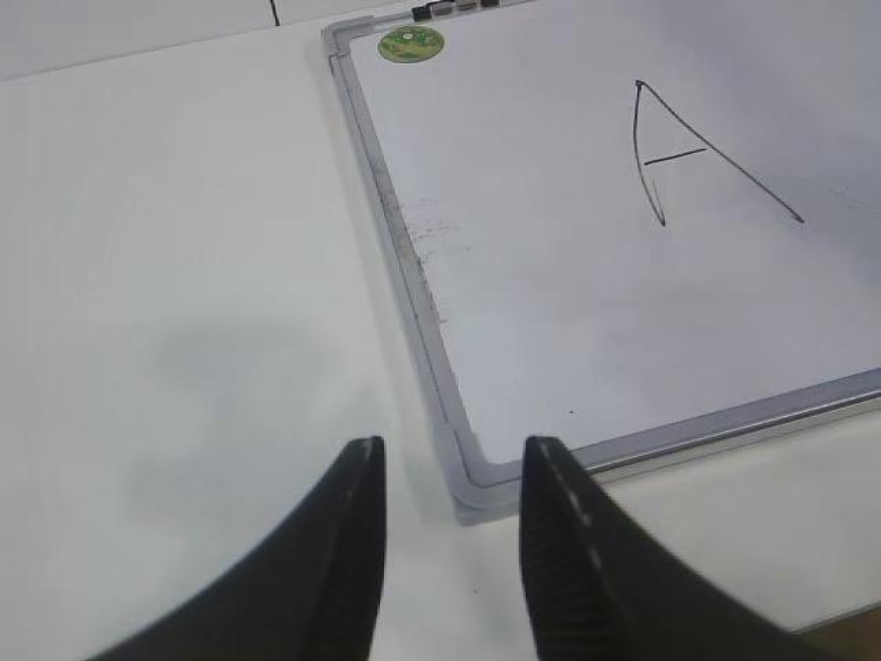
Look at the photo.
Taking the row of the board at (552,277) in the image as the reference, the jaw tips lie below it.
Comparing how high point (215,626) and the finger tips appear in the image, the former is lower.
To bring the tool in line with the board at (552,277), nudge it right.
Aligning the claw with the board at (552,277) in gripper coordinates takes 6.1 cm to the right and 4.9 cm down.
